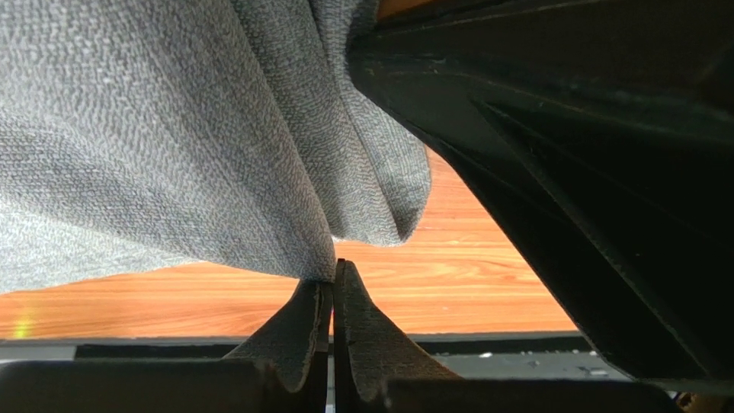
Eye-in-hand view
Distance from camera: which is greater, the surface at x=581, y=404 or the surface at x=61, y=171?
The surface at x=61, y=171.
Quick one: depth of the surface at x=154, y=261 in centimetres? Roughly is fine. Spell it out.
Nineteen centimetres.
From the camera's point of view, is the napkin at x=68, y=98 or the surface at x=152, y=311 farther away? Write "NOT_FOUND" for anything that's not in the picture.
The surface at x=152, y=311.
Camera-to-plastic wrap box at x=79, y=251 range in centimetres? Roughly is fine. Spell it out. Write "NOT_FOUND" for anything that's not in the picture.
NOT_FOUND
